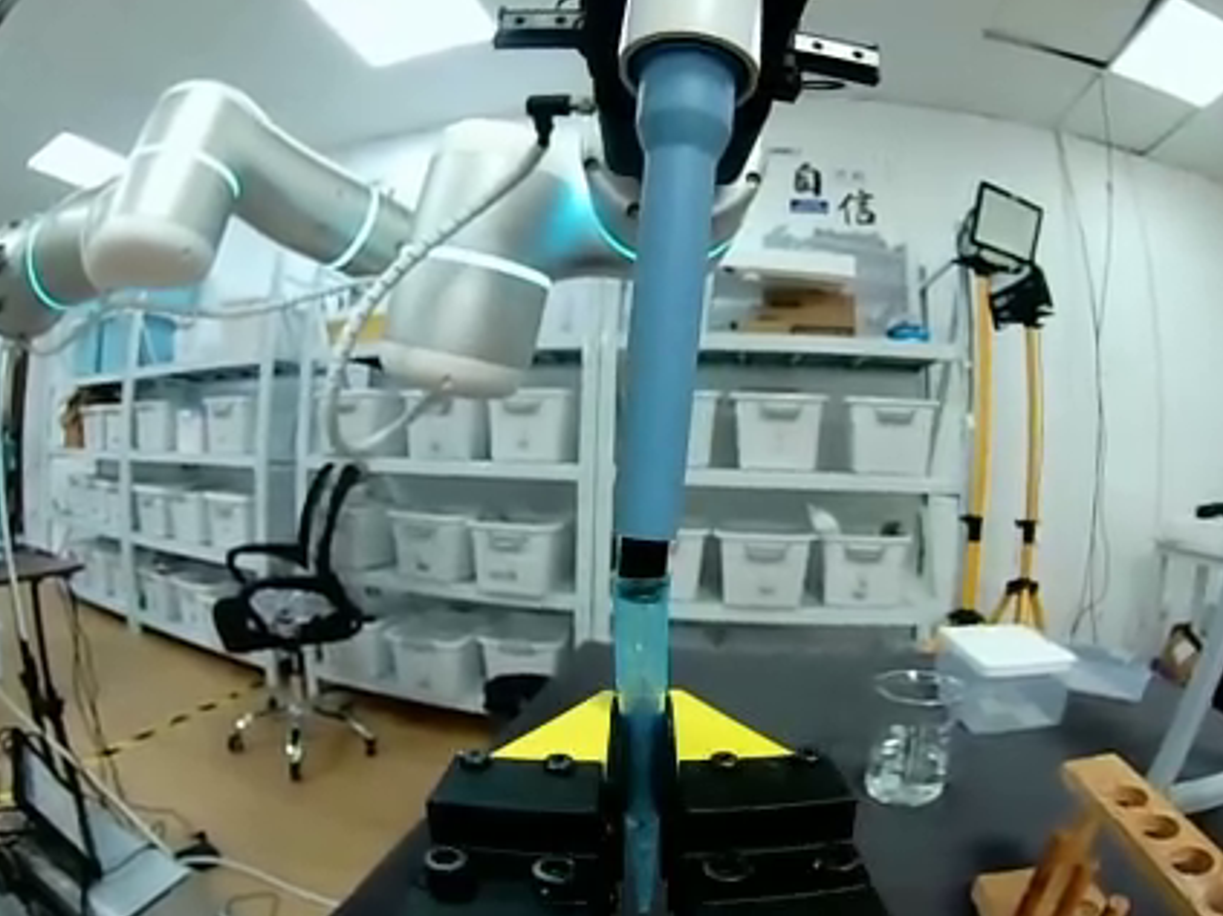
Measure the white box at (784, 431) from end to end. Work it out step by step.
True size ≈ 24.8 cm
Endpoints: (738, 431), (819, 431)
Apparent size = 819 - 738 = 81 px
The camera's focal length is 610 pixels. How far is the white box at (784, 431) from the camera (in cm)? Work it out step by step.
Distance = focal length * true size / apparent size = 610 * 24.8 / 81 = 186.8 cm
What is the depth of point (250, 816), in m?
1.20
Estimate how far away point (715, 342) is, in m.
1.82
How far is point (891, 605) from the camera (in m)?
1.78
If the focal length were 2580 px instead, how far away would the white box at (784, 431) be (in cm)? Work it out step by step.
Distance = focal length * true size / apparent size = 2580 * 24.8 / 81 = 789.9 cm
